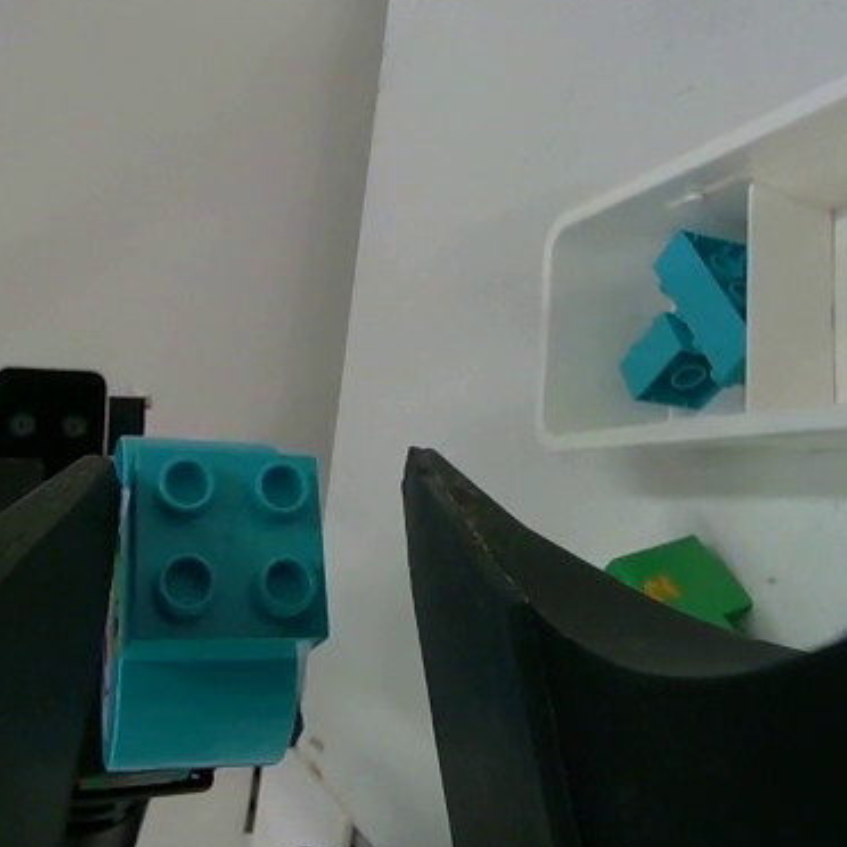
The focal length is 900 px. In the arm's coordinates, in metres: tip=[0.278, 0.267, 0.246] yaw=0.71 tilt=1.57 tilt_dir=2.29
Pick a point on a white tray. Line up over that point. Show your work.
White tray: pixel (788, 417)
Spot straight below the gripper: (274, 473)
Gap right in the picture ≈ -0.023 m (measured parallel to the ground, though from here the point appears right of the landing spot)
Gap up in the picture ≈ 0.063 m
Picture right, in the arm's axes = (cos(yaw), sin(yaw)) = (cos(0.71), sin(0.71)) = (0.758, 0.652)
Picture up, in the arm's axes = (-sin(yaw), cos(yaw)) = (-0.652, 0.758)
Move = gap right × picture right + gap up × picture up = -0.023 × (0.758, 0.652) + 0.063 × (-0.652, 0.758) = (-0.059, 0.033) m
Goal = tip + move = (0.278, 0.267) + (-0.059, 0.033) = (0.219, 0.300) m
Length of the move = √((-0.059)² + 0.033²) = 0.068 m
Already lined up (within 0.02 m)? 0.068 ≥ 0.02, so no
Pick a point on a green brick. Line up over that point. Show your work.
Green brick: pixel (681, 581)
Spot straight below the gripper: (274, 473)
Gap right in the picture ≈ -0.112 m (measured parallel to the ground, though from here the point appears right of the landing spot)
Gap up in the picture ≈ 0.060 m (measured parallel to the ground, though from here the point appears below the landing spot)
Picture right, in the arm's axes = (cos(yaw), sin(yaw)) = (cos(0.71), sin(0.71)) = (0.758, 0.652)
Picture up, in the arm's axes = (-sin(yaw), cos(yaw)) = (-0.652, 0.758)
Move = gap right × picture right + gap up × picture up = -0.112 × (0.758, 0.652) + 0.060 × (-0.652, 0.758) = (-0.124, -0.028) m
Goal = tip + move = (0.278, 0.267) + (-0.124, -0.028) = (0.154, 0.239) m
Length of the move = √((-0.124)² + (-0.028)²) = 0.127 m
Already lined up (within 0.02 m)? 0.127 ≥ 0.02, so no
